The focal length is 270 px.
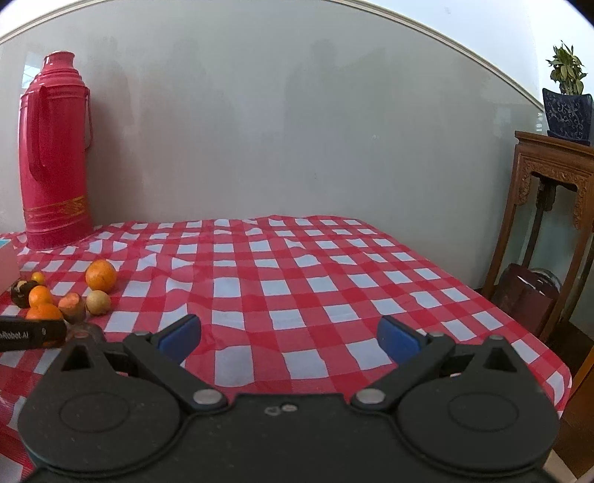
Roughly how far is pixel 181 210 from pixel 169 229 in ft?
0.260

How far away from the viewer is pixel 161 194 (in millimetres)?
517

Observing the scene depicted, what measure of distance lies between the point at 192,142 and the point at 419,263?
470mm

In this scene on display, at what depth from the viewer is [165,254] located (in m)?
0.355

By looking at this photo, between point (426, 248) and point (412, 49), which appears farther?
point (426, 248)

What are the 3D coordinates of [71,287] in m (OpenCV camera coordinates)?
(-0.272, 0.043, 0.264)

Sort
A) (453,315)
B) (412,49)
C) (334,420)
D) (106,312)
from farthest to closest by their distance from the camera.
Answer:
(412,49) > (453,315) > (106,312) > (334,420)

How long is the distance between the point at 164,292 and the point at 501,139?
1023mm

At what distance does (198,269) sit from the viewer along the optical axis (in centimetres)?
33.1

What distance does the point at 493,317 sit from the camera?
25.3 cm

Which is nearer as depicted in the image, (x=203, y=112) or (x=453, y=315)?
(x=453, y=315)

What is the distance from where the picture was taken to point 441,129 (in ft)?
2.002

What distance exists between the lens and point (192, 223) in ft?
1.687

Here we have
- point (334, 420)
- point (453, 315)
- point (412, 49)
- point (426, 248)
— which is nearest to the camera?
point (334, 420)

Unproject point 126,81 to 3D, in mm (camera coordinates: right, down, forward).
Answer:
(-333, -346, 410)

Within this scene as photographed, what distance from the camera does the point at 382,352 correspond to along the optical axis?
215 mm

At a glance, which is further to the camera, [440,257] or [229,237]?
[440,257]

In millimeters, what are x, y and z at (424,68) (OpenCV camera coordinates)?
(348, -474, 537)

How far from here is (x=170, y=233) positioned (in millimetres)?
453

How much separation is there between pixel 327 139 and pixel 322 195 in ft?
0.410

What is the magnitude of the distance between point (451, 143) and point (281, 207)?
1.677 feet

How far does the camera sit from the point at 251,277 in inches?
13.09

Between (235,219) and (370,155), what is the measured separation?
13.37 inches
